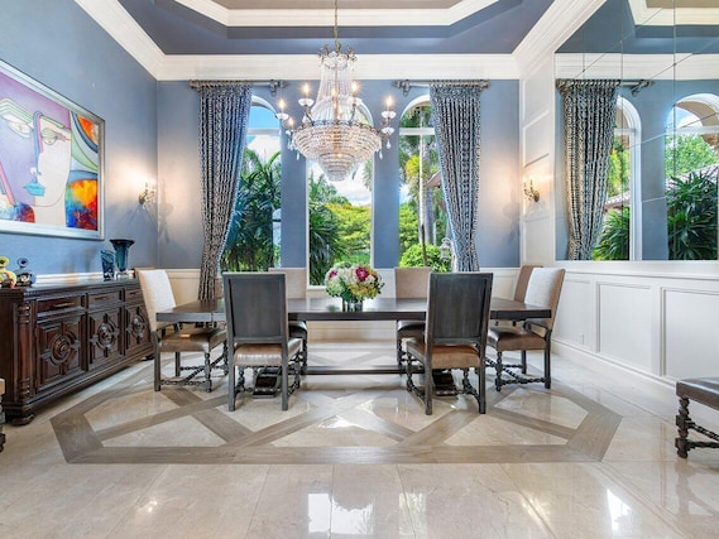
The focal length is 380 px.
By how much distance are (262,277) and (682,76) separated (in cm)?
334

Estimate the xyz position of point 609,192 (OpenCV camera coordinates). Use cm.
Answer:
(240, -74, 375)

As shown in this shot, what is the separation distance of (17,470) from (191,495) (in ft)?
3.39

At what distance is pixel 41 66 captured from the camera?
310 centimetres

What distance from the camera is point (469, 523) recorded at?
1613 millimetres

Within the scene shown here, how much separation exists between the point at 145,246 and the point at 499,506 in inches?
187

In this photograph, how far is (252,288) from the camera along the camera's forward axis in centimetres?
264

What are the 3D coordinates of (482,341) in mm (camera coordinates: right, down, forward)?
(871, 514, 2754)

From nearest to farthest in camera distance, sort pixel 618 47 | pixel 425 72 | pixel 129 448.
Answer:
pixel 129 448, pixel 618 47, pixel 425 72

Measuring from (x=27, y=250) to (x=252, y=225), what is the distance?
9.06 feet

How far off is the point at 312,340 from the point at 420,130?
10.8ft

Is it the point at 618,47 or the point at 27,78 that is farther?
the point at 618,47

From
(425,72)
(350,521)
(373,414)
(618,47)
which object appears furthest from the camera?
(425,72)

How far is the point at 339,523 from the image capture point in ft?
5.24

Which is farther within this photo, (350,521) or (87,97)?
(87,97)

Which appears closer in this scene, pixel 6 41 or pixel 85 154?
pixel 6 41

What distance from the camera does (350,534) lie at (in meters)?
1.53

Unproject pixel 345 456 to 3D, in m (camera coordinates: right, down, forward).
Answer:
(-0.08, 1.05, 2.14)

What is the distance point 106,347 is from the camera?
3329 mm

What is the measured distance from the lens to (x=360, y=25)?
443cm

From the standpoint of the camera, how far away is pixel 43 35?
313 centimetres

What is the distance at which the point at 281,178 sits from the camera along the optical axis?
17.0 ft

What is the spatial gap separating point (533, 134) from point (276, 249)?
12.2ft
